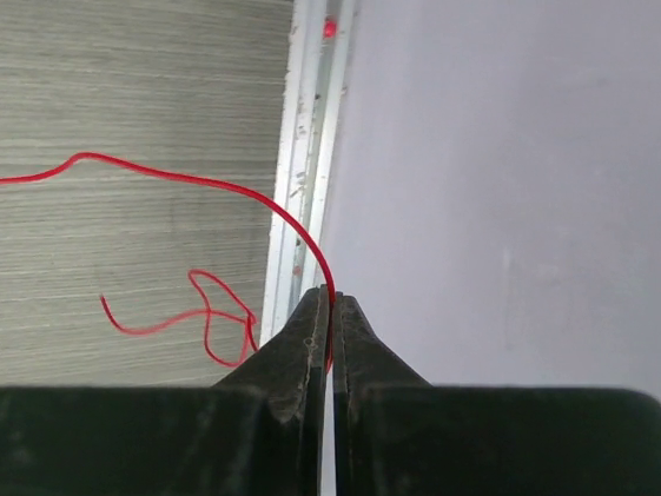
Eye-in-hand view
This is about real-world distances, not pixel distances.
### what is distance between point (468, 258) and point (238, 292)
Approximately 15.7 centimetres

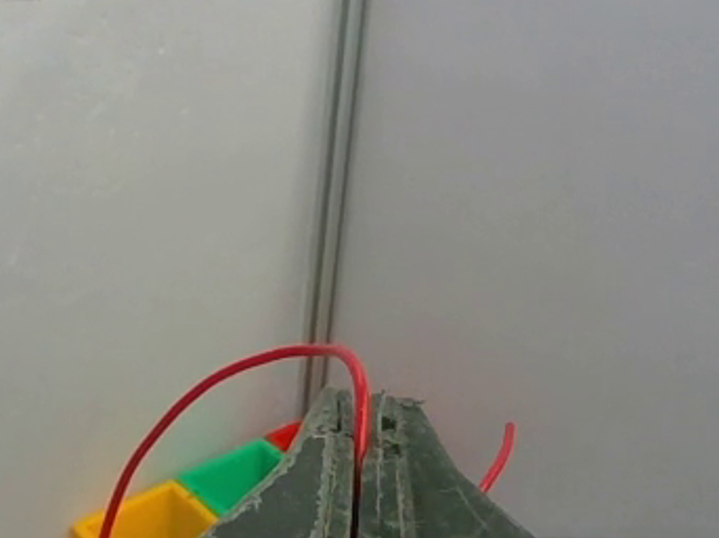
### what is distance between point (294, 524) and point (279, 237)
Approximately 95.8 centimetres

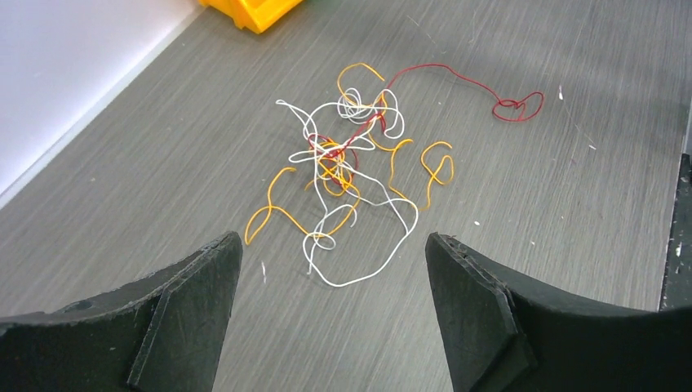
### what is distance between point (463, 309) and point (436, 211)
Approximately 30.3 centimetres

